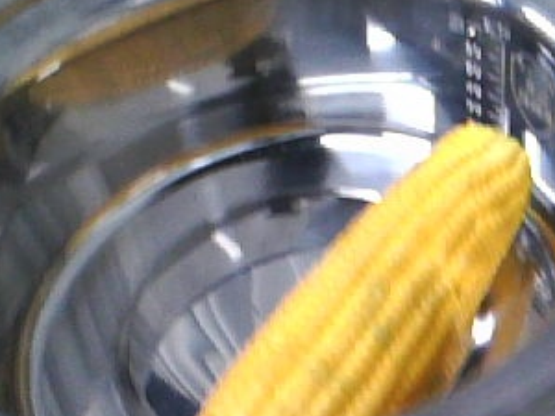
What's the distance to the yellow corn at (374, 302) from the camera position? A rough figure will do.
259 millimetres
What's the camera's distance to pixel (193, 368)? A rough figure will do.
335 millimetres
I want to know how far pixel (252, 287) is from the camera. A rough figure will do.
356 millimetres
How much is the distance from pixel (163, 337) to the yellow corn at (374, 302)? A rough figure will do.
112 millimetres
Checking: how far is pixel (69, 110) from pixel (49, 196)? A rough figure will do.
32 millimetres
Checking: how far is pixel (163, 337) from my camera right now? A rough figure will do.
344 millimetres
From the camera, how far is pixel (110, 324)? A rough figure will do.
340 millimetres
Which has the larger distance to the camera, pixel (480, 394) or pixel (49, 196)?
pixel (49, 196)
